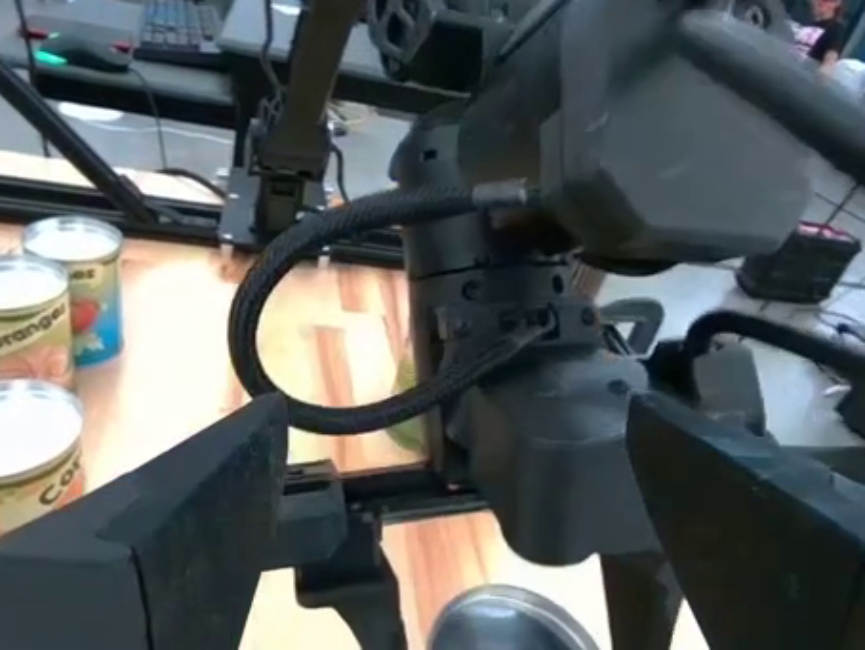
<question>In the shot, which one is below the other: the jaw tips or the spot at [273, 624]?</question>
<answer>In the shot, the spot at [273, 624] is below the jaw tips.</answer>
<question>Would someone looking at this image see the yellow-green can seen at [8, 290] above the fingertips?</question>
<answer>Yes.</answer>
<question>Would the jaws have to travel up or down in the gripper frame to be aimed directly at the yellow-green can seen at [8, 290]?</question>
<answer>Move down.</answer>
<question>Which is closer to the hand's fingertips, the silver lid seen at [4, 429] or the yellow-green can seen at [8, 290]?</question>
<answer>The nearer one: the silver lid.</answer>
